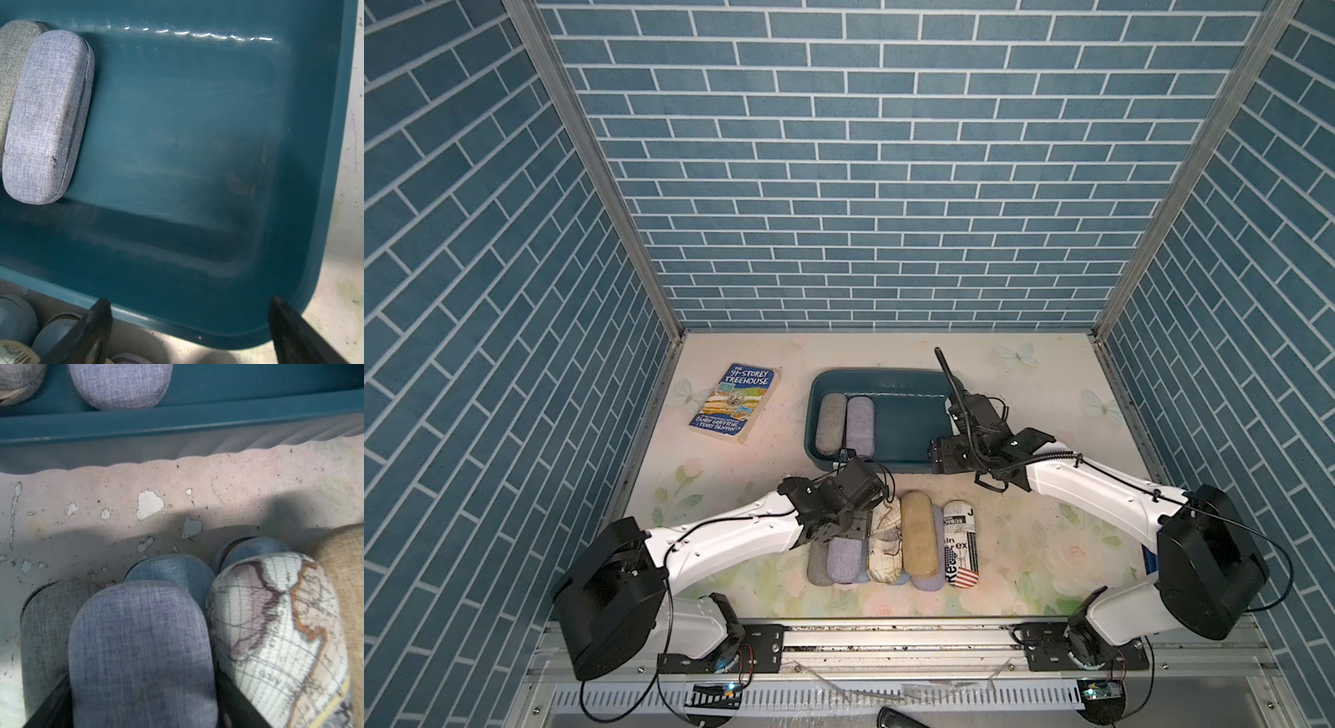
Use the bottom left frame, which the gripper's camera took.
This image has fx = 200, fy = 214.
Question: At what distance from the camera does the map-print case at <277, 631> appear?
Answer: 3.5 in

Question: Which is the far one, the surface at <167, 600> or the grey case at <46, 631>?
Answer: The grey case at <46, 631>

Question: How much distance separates the camera from the surface at <60, 637>?
Answer: 3.9 in

Question: Does the surface at <6, 492> or the surface at <217, 429> sit farther from the camera?
Answer: The surface at <6, 492>

